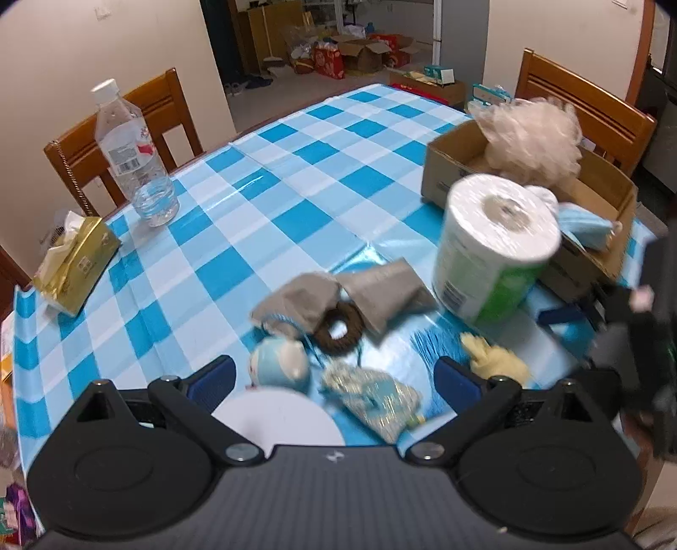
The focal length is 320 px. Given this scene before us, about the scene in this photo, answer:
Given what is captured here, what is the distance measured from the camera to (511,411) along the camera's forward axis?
7.3 cm

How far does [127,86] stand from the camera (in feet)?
3.99

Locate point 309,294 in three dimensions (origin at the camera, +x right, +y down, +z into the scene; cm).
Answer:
(-2.2, 0.9, 26.9)

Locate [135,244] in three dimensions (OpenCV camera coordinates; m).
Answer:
(-0.282, -0.055, 0.378)

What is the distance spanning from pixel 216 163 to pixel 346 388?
0.42 metres

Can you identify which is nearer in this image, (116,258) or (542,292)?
(542,292)

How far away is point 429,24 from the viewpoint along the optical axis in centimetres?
275.7

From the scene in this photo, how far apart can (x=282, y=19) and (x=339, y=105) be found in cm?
328.6

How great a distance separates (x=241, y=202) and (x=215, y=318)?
0.572 feet

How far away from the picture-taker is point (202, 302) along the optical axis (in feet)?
1.02

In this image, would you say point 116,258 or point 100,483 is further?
point 116,258

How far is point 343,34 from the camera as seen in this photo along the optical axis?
270.1 centimetres

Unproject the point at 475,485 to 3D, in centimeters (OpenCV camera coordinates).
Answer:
(2.4, 3.5, 4.3)

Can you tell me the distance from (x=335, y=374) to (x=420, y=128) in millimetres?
441

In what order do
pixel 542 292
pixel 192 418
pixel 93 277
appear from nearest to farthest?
pixel 192 418
pixel 542 292
pixel 93 277

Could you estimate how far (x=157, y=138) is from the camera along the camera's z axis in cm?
64.8

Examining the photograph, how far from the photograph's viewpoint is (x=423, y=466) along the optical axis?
0.168 ft

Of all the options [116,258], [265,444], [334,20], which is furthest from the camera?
[334,20]

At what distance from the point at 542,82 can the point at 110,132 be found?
889 millimetres

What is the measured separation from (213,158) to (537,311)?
0.52 m

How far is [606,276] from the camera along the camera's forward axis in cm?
20.8

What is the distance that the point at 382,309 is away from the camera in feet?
0.86

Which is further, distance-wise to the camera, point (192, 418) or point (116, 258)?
point (116, 258)
